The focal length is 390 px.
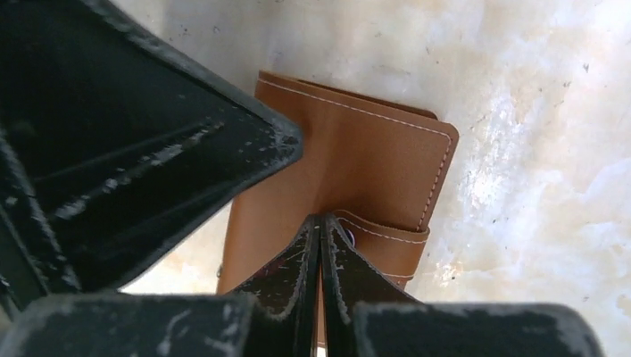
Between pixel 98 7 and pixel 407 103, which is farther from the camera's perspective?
pixel 407 103

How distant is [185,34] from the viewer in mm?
160

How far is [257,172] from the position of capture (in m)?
0.123

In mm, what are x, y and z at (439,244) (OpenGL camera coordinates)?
(53, -28, -162)

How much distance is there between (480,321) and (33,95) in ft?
0.273

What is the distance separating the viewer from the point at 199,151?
0.347 ft

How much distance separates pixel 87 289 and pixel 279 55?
0.107 m

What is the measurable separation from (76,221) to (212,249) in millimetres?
102

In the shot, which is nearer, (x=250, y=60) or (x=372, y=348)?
(x=372, y=348)

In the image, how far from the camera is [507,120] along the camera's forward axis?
0.145 metres

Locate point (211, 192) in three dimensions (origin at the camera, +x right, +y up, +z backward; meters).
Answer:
(-0.030, -0.004, -0.113)

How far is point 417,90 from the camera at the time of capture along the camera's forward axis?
0.149 m

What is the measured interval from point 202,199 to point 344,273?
1.86 inches

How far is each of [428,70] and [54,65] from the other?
12.0 centimetres

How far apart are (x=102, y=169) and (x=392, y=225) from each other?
0.326 feet

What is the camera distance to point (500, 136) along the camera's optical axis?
147 millimetres

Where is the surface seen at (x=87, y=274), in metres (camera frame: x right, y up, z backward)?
(-0.050, -0.021, -0.086)

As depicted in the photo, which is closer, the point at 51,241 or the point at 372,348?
the point at 372,348

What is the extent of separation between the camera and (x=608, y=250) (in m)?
0.150

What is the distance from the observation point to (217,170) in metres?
0.113

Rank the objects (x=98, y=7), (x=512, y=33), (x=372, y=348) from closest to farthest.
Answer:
(x=372, y=348), (x=98, y=7), (x=512, y=33)

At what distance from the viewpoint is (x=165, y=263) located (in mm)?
188

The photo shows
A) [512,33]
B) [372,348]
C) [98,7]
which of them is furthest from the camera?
[512,33]
